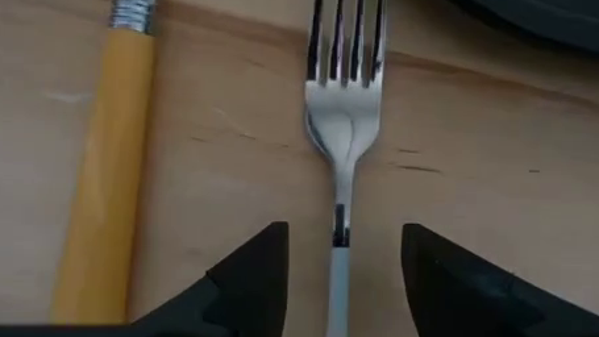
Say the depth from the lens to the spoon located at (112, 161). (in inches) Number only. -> 4.2
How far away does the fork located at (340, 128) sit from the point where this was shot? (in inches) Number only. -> 4.4
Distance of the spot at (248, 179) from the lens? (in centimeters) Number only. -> 11.4
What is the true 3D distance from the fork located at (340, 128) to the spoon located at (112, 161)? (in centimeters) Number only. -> 5.8
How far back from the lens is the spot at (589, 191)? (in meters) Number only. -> 0.116
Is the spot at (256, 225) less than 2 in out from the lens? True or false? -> False.
